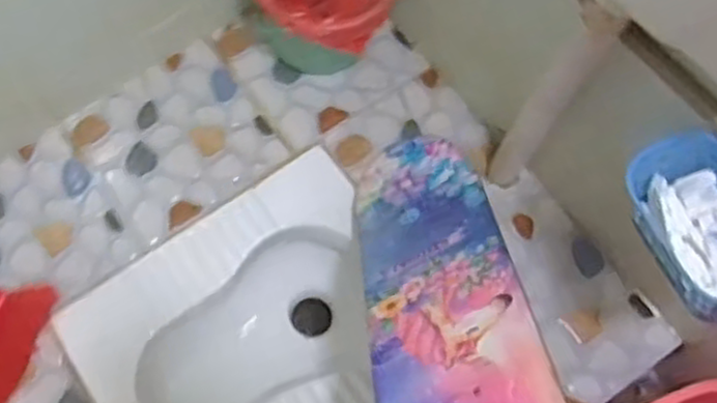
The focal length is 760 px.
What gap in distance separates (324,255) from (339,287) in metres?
0.063

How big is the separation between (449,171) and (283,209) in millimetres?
277

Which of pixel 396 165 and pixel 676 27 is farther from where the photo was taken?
pixel 396 165

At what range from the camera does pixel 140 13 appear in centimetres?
128.2

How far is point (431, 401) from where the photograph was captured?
84.2 cm

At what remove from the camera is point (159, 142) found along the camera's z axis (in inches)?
49.64

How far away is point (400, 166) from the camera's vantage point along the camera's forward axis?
124.6 cm

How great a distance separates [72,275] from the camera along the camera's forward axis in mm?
1190

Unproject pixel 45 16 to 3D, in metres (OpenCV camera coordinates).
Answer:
(-0.511, -0.303, 1.185)

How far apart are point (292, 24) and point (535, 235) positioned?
20.09 inches

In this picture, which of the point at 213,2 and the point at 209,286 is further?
the point at 213,2

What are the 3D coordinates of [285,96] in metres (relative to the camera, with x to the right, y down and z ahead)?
(-0.130, -0.181, 1.316)

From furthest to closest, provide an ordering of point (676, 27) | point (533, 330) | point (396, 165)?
point (396, 165) > point (533, 330) > point (676, 27)

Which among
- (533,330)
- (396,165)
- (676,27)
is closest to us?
(676,27)

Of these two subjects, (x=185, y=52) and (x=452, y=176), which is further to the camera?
(x=185, y=52)

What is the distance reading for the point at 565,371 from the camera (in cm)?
121.8

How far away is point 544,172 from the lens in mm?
1277

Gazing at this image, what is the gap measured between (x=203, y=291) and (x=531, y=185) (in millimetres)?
556

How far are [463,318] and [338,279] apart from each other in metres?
0.495

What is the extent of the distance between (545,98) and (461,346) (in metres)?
0.475

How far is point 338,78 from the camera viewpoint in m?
1.344

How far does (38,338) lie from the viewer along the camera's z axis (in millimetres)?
1138

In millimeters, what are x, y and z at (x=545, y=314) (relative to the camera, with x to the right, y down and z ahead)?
(282, 175, 1249)
